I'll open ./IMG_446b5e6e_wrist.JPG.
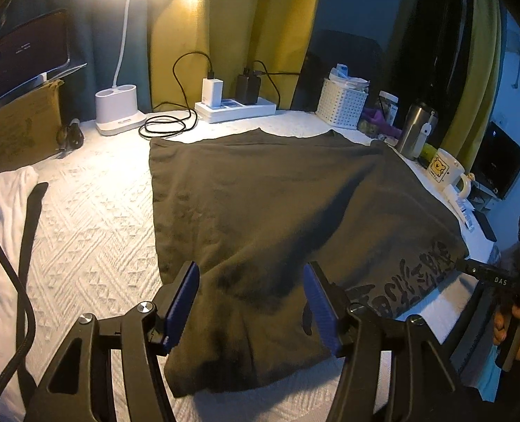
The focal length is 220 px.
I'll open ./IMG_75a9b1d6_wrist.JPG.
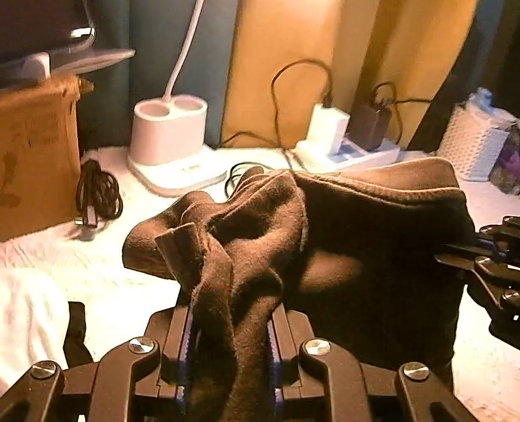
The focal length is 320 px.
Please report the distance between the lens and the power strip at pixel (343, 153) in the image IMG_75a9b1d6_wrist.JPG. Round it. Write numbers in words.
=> Forty-four centimetres.
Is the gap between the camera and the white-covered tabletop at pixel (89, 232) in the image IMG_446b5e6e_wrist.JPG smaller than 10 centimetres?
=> No.
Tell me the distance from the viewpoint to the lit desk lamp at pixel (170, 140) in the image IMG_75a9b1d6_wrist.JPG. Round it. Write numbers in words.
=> Thirty-four centimetres.
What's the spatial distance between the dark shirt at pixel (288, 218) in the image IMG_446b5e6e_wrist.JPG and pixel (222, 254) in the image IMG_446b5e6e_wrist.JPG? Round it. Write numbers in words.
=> Eight centimetres.
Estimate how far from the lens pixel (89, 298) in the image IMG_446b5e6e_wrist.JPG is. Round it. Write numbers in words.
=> Thirteen centimetres.
